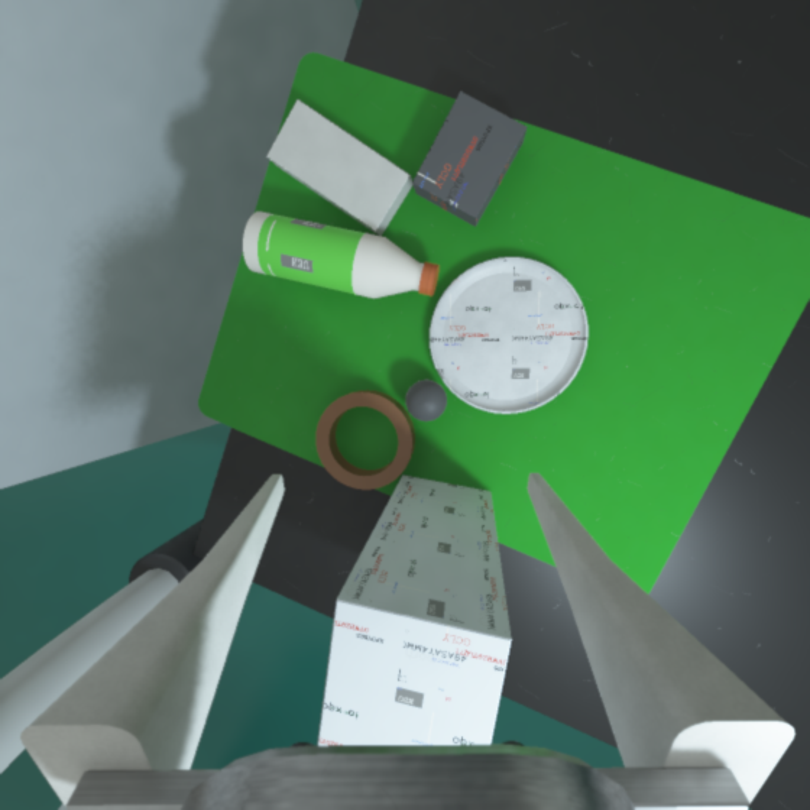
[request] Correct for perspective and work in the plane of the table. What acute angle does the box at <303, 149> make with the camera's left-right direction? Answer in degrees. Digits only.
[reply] 34
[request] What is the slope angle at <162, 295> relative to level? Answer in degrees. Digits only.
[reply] 90
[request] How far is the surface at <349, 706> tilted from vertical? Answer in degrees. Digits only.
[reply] 90
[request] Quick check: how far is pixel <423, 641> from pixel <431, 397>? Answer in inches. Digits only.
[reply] 9.2
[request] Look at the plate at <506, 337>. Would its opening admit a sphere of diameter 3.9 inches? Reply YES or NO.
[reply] YES
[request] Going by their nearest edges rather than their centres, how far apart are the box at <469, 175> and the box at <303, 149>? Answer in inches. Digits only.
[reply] 0.3
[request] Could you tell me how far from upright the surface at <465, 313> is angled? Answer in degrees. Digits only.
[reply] 90
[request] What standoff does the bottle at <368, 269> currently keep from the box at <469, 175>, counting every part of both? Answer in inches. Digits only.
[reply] 2.1
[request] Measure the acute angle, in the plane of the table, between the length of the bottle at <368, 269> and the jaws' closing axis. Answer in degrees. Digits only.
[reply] 13
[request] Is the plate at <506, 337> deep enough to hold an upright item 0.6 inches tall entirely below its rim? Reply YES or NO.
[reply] NO
